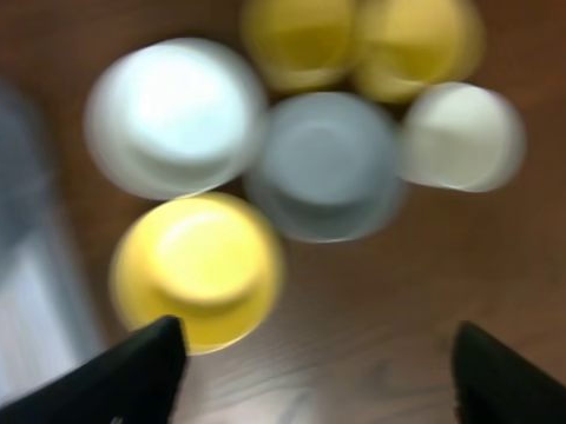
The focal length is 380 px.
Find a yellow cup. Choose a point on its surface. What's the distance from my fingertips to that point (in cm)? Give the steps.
Where the fingertips would meet: pixel (312, 350), depth ≈ 9.5 cm
Yellow cup: pixel (197, 263), depth ≈ 33.6 cm
Forward = object depth - fingertip depth = 33.6 - 9.5 = 24.1 cm
Right of the fingertips ≈ -10.2 cm
Down from the fingertips ≈ 1.2 cm
Straight-line distance = √(forward² + right² + down²) = √(24.1² + (-10.2)² + 1.2²) = 26.2 cm
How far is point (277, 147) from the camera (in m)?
0.345
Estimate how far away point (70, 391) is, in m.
0.058
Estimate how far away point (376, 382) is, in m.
0.352
